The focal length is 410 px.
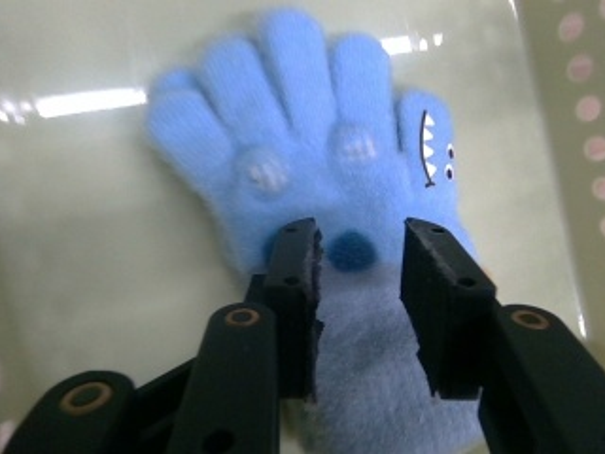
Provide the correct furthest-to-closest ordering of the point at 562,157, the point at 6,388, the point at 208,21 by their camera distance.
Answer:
the point at 562,157
the point at 208,21
the point at 6,388

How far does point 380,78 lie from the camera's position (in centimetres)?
13.0

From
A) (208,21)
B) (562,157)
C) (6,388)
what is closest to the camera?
(6,388)

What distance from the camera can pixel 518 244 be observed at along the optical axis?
161mm

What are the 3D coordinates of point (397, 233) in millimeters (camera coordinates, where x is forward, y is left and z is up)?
(108, -26, -2)

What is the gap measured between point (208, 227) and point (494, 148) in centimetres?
11.3

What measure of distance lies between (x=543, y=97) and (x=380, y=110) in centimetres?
8.0

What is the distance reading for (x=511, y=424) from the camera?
0.061 metres

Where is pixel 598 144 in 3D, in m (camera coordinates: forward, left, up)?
(0.142, -0.108, 0.030)

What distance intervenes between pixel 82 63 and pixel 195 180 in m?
0.049

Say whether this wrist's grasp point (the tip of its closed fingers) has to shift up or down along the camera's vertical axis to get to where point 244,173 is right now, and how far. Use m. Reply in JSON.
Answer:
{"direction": "up", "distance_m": 0.022}

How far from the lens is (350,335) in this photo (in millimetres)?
95

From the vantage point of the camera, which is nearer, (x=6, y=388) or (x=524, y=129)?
(x=6, y=388)

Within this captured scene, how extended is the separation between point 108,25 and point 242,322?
0.105 metres

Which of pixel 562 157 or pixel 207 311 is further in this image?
pixel 562 157

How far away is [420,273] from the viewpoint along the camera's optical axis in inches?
3.34

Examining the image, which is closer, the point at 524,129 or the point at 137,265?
the point at 137,265

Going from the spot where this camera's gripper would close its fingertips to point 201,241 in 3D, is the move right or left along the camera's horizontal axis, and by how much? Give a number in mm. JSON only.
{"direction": "left", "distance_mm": 48}

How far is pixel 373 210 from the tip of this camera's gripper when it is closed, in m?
0.015

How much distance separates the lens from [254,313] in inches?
2.75

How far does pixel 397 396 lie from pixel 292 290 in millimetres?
41

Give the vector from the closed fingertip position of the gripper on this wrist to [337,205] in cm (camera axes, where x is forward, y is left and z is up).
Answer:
(0.5, 0.6, 1.4)

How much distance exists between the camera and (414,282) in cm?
8.8

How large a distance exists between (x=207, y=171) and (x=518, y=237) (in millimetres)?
124

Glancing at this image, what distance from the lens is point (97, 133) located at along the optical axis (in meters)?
0.123

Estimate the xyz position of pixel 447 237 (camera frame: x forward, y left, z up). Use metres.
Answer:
(0.087, -0.031, -0.002)

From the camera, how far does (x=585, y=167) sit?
0.149 meters
